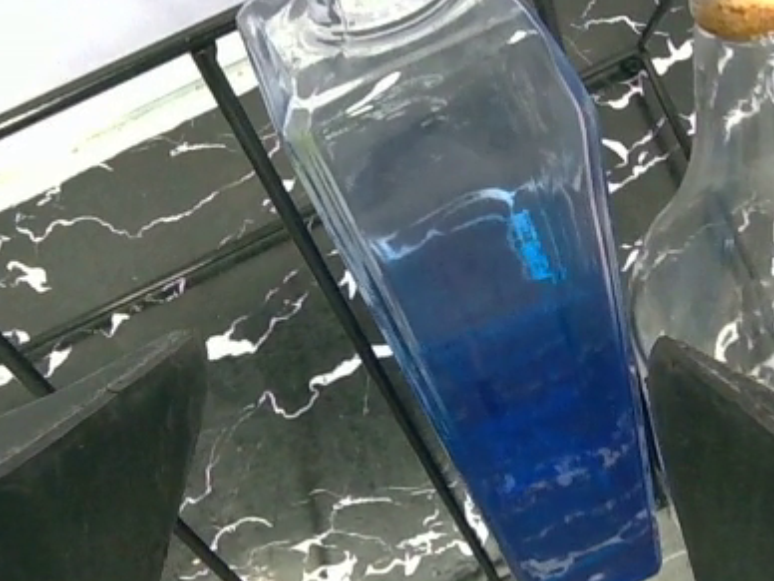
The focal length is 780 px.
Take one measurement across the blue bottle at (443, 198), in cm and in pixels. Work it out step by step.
Actual span: about 5.8 cm
Edges: (341, 253), (593, 118)
Span in the image = sqrt((593 - 341)^2 + (253 - 118)^2) = 286 px
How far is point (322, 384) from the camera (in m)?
0.376
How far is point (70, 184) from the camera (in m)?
0.388
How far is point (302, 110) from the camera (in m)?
0.143
